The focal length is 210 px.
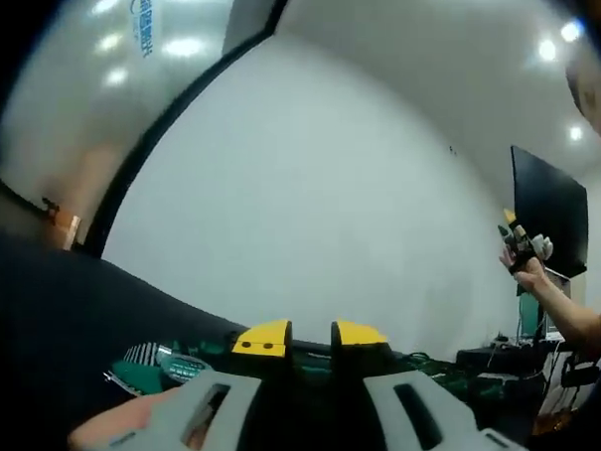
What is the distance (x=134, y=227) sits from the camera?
0.536 m

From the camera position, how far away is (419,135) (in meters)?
1.190

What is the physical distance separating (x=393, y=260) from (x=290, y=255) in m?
0.472

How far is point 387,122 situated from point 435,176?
46.7 centimetres

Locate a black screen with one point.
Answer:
(550, 219)

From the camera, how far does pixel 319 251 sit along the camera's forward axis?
2.449ft

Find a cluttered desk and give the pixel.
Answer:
(497, 356)

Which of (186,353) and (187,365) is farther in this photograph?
(186,353)

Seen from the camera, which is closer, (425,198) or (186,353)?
(186,353)

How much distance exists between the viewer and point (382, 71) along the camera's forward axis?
1131 millimetres

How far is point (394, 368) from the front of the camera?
0.061 metres

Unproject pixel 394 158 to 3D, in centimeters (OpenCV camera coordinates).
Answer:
(50.5, -36.5, 101.3)

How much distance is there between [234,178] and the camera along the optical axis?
0.698 meters

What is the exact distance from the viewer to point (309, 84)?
93.2cm

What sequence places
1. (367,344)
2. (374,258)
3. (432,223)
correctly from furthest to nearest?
(432,223), (374,258), (367,344)

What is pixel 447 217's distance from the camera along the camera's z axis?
1.093 metres

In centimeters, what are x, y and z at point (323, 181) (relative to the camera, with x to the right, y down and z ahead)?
(9.0, -17.5, 81.8)

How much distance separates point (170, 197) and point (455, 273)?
1.507 m

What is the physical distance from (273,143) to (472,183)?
1.744 m
